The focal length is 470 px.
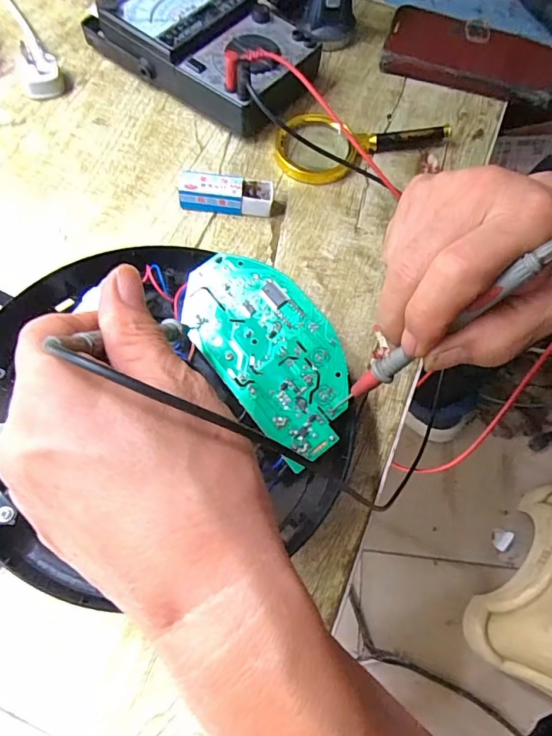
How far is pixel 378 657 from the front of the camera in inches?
26.36

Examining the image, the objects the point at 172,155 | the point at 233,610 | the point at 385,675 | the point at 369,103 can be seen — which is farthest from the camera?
the point at 385,675

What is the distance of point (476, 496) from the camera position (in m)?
0.787

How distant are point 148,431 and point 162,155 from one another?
327 millimetres

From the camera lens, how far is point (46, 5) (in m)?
0.459

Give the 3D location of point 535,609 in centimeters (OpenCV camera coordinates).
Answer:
(33.6, 31.2, 60.5)

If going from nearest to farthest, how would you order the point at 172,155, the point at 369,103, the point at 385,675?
the point at 172,155
the point at 369,103
the point at 385,675

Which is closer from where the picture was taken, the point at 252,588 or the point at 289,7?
the point at 252,588

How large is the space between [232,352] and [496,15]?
522 millimetres

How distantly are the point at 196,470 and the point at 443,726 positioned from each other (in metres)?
0.742

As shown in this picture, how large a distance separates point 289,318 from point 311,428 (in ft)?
0.232

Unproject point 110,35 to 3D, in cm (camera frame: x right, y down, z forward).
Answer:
(-14.5, -29.1, 40.9)

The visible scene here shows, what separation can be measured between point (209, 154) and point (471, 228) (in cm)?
27.2

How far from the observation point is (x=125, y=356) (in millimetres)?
176

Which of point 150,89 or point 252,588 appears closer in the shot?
point 252,588

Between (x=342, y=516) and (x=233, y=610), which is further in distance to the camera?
(x=342, y=516)

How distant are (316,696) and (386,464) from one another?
19.4cm

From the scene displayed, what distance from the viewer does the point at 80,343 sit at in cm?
17.0

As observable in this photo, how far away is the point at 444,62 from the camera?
0.441 metres

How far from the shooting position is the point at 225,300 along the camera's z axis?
304mm

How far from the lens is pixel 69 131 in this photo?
0.400 m

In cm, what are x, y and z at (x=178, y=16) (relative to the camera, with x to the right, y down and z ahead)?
(-8.4, -30.4, 40.4)

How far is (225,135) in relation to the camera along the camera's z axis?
408mm
